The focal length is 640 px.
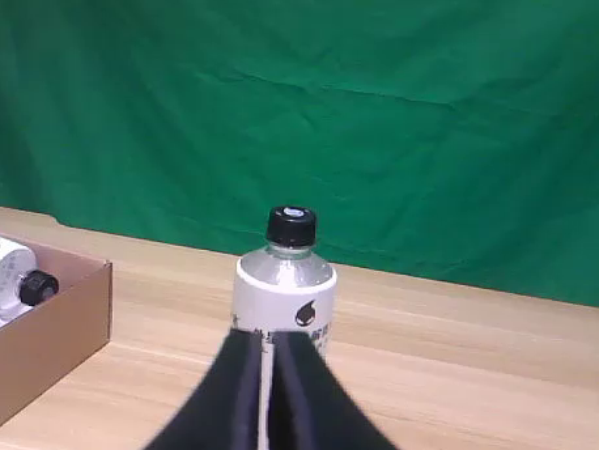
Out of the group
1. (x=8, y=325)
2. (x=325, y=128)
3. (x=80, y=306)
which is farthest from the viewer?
(x=325, y=128)

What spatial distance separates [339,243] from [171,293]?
0.49 m

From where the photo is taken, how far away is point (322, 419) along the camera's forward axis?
8.6 cm

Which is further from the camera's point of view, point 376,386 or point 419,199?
point 419,199

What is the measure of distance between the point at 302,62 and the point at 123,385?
2.139ft

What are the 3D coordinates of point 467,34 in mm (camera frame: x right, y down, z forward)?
(241, -275, 952)

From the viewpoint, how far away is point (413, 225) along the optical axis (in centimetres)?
107.9

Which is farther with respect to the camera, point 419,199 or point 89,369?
point 419,199

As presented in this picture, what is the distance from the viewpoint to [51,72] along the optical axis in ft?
3.69

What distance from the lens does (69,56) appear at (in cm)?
110.4

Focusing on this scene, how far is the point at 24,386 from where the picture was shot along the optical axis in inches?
18.50

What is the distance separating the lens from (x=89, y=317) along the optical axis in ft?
1.75

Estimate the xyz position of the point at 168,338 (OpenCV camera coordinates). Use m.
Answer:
(-0.123, 0.106, 0.594)

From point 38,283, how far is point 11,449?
13.9cm

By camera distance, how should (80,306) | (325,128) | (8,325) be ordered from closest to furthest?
1. (8,325)
2. (80,306)
3. (325,128)

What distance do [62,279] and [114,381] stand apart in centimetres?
10.9

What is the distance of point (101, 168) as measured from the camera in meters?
1.18

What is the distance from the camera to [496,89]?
3.183 ft

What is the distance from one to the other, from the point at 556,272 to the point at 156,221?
0.69m

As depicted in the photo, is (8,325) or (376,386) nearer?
(8,325)

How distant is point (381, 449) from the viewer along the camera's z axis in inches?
3.14

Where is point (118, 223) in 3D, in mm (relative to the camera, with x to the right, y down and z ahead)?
(-344, -4, 1209)

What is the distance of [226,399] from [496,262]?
1.04m
